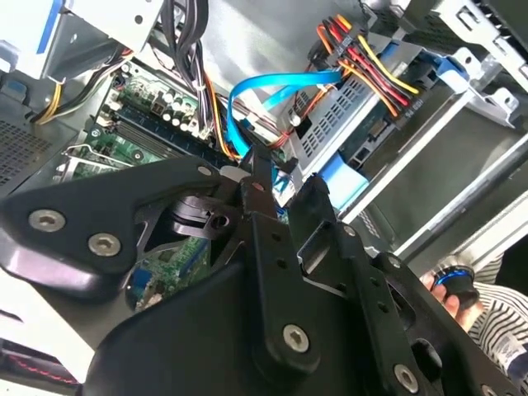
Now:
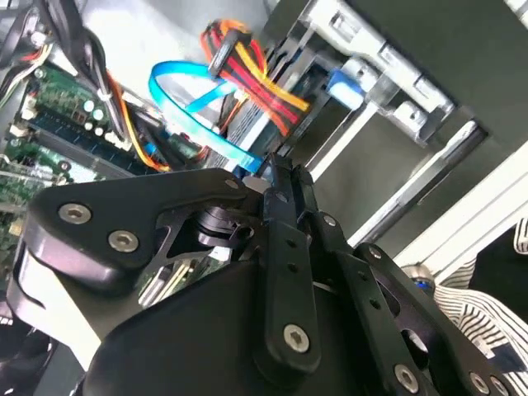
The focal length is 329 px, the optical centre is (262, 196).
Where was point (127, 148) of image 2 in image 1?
[203, 137]
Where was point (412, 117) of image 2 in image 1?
[506, 101]
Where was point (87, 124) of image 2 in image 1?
[165, 115]
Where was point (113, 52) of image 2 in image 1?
hidden
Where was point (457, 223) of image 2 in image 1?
hidden
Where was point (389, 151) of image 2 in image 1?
[461, 138]
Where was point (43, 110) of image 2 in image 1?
[125, 102]
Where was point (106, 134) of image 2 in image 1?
[182, 125]
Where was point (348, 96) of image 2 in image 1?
[454, 81]
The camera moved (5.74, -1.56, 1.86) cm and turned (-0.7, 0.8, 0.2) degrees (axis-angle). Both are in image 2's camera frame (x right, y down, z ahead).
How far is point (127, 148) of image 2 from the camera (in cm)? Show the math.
Same point in image 1: (203, 137)
Lens distortion: small
Without the rotation = (203, 137) rotated by (0.7, -0.8, -0.2) degrees = (198, 133)
Shift in x = 198 - 127 = 71 px
Pixels from centre = 198 - 262 = -64 px
Depth = (focal length * move right - pixels from centre * move ahead) / shift = (329 * 5.74 - (-64) * 1.86) / 71 = (1888.46 - (-119.04)) / 71 = 2007.5 / 71 = 28.3 cm
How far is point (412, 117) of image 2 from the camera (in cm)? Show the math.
Same point in image 1: (506, 101)
Lens distortion: small
Without the rotation = (506, 101) rotated by (0.7, -0.8, -0.2) degrees = (499, 97)
Shift in x = 499 - 412 = 87 px
Pixels from centre = 499 - 262 = 237 px
Depth = (focal length * move right - pixels from centre * move ahead) / shift = (329 * 5.74 - 237 * 1.86) / 87 = (1888.46 - 440.82) / 87 = 1447.64 / 87 = 16.6 cm
